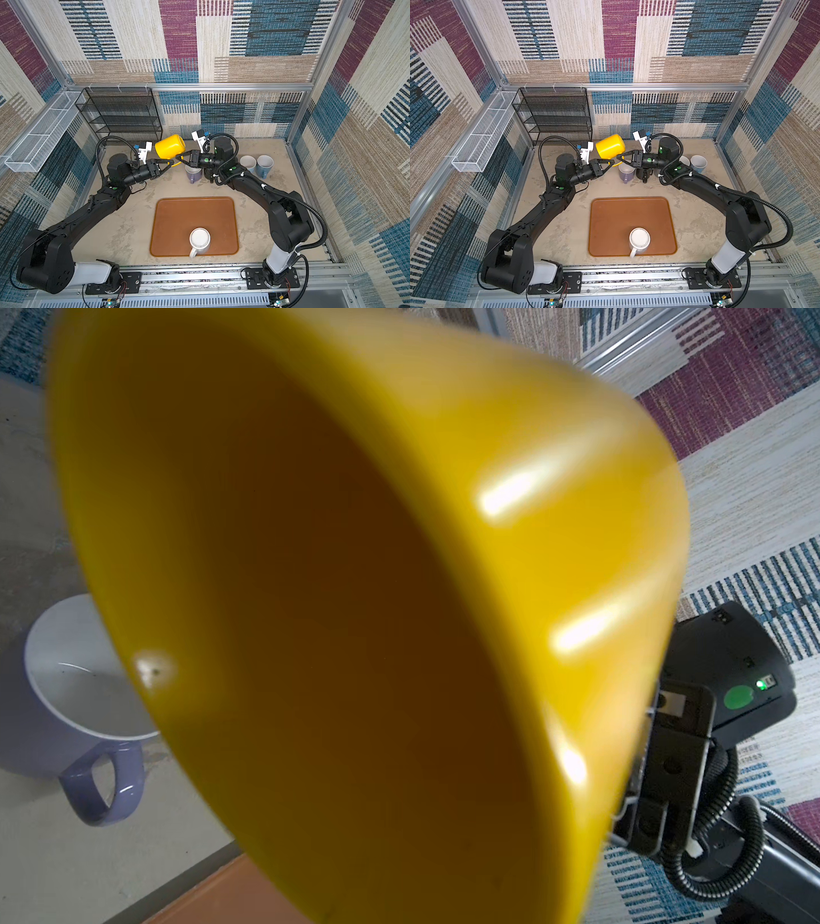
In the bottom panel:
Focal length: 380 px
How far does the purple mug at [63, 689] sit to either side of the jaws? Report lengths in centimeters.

27.1 cm to the left.

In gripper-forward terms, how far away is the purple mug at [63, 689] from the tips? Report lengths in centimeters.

16.7 cm.

